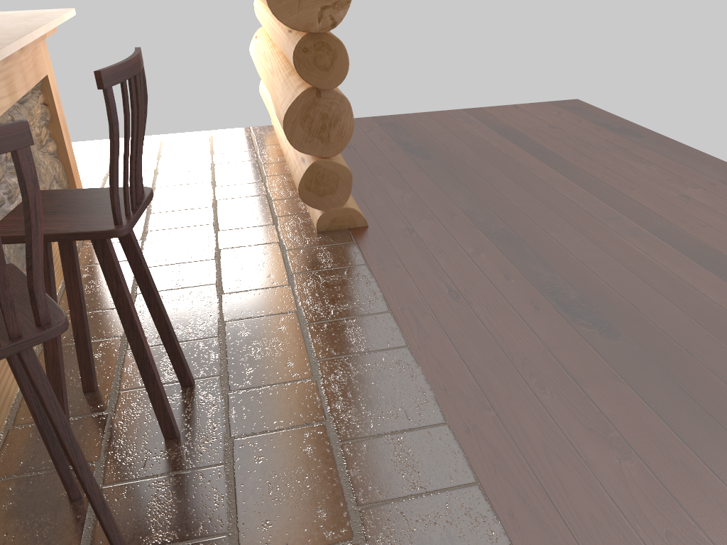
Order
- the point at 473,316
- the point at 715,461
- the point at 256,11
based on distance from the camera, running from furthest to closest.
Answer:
the point at 256,11 > the point at 473,316 > the point at 715,461

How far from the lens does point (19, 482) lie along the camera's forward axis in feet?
7.07

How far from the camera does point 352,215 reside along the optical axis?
12.8ft

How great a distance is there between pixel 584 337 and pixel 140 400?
1921 mm

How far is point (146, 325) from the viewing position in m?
3.01

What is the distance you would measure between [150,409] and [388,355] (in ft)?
3.28

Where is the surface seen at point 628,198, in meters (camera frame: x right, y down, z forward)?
(1.79, -0.50, 4.25)

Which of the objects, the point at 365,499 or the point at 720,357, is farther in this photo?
the point at 720,357

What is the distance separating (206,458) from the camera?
2230mm

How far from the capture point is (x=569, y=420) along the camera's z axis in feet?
7.70

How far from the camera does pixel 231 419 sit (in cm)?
241

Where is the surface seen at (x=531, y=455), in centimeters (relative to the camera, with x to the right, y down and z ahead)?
(59, 64, 220)

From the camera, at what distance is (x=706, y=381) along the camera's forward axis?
8.29ft

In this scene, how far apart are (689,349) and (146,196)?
2.30 m

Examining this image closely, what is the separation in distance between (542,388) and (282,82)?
2499 mm

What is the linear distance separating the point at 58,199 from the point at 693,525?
230 centimetres

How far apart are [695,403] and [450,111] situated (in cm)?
456

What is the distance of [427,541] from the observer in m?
1.90

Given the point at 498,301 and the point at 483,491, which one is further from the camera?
the point at 498,301

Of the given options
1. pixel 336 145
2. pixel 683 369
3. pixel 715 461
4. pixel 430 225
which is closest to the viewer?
pixel 715 461

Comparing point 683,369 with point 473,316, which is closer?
point 683,369

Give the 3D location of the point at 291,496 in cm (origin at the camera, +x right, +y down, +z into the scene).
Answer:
(-24, 73, 207)

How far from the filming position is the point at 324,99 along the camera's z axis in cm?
354
